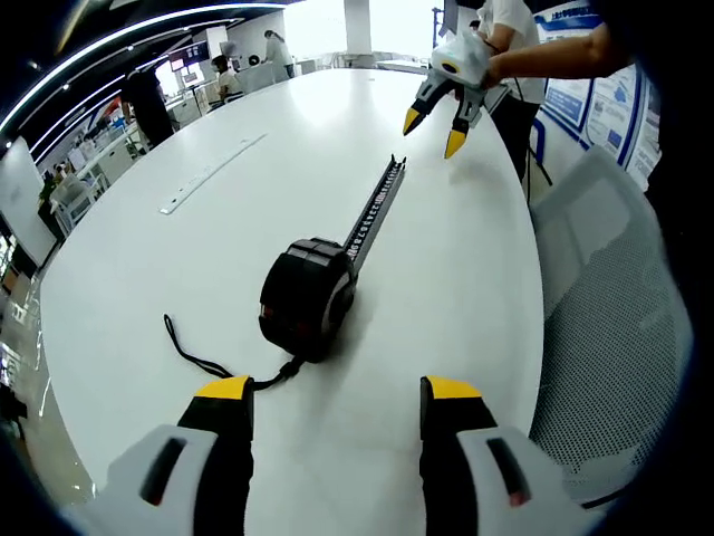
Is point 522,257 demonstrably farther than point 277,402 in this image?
Yes

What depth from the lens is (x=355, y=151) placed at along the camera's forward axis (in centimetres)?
38.6

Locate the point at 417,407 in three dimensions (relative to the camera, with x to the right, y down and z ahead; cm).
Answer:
(5.8, 10.9, 15.7)

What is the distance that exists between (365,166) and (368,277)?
8.27 inches

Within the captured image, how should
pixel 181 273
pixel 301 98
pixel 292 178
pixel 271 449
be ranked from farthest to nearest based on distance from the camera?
pixel 301 98
pixel 292 178
pixel 181 273
pixel 271 449

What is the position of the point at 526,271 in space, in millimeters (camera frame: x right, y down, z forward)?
(221, 3, 225)

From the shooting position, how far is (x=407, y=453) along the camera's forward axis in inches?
5.31

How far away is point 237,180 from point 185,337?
0.273 m

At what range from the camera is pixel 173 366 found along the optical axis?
0.174 meters

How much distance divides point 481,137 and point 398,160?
0.311 meters

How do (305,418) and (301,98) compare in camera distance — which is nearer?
(305,418)

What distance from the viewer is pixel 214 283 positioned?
23.1cm

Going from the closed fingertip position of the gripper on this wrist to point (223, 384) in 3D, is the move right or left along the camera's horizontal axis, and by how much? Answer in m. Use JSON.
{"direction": "left", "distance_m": 0.062}

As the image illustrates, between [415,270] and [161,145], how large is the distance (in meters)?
0.995

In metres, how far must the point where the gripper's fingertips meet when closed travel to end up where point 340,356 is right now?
0.072

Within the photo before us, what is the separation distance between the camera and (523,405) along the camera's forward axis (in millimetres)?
141

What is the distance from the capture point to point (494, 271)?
0.227 metres

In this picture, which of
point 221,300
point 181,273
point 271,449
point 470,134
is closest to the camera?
point 271,449

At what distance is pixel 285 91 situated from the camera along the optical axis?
32.34 inches

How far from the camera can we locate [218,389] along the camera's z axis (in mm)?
89

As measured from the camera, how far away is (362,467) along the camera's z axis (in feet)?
0.428

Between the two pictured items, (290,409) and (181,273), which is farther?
(181,273)

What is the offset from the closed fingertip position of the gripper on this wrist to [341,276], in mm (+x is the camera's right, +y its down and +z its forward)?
(-6, -54, 38)

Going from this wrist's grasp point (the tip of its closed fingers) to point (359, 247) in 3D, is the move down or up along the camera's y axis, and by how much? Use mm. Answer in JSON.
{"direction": "up", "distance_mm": 81}

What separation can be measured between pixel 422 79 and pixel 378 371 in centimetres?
156.3

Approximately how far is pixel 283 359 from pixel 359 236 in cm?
14.5

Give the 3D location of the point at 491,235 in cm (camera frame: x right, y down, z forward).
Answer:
(18.9, -4.4, 26.0)
